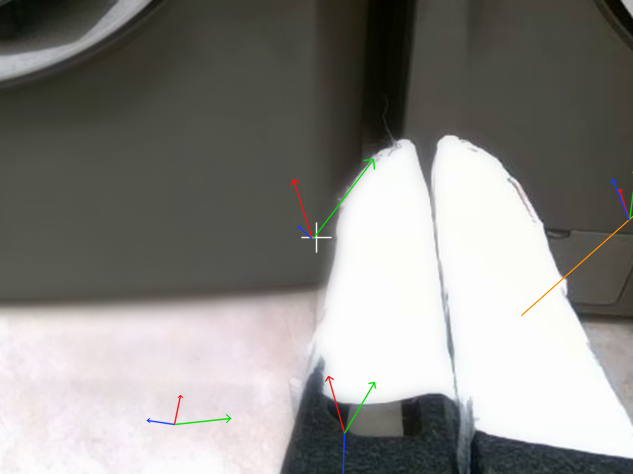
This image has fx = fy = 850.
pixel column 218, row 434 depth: 79.4 cm.
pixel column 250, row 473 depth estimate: 76.9 cm.
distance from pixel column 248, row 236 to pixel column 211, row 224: 3.8 cm.
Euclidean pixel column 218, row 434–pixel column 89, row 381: 13.7 cm.
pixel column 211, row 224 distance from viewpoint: 78.9 cm.
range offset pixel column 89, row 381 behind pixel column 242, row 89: 16.3 cm.
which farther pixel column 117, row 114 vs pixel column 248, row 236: Pixel column 248, row 236.
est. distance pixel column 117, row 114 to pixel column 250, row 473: 33.2 cm.
